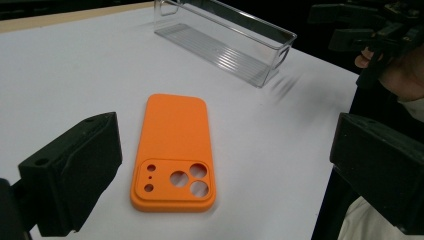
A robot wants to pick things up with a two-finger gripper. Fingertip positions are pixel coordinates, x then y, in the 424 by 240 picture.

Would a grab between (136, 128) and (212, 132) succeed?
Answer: Yes

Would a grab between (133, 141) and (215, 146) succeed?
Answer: Yes

